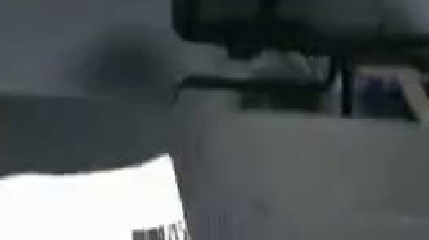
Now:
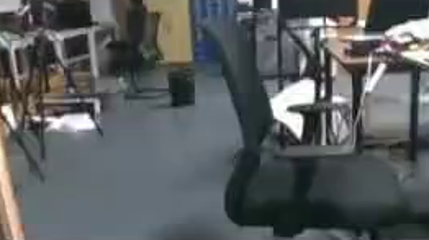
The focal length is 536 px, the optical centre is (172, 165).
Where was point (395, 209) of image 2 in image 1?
[371, 35]
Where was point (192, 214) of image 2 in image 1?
[129, 24]
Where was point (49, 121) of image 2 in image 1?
out of view
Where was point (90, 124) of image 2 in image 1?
out of view
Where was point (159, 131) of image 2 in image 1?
out of view
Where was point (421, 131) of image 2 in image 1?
out of view
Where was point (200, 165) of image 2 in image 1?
out of view
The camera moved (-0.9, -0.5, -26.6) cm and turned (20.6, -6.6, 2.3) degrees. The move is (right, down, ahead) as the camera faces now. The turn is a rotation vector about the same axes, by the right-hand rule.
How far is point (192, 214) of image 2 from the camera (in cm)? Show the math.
Match in image 1: (129, 24)
Lens distortion: small
Corrected for the turn = (129, 24) rotated by (-20.6, 6.6, -2.3) degrees = (190, 221)
Shift in y = 221 - 214 = 7 px, too small to triangulate
Depth by eye ≈ 285.8 cm
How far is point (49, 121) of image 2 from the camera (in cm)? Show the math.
Match in image 1: out of view, so can't triangulate
Depth by eye ≈ 496.6 cm
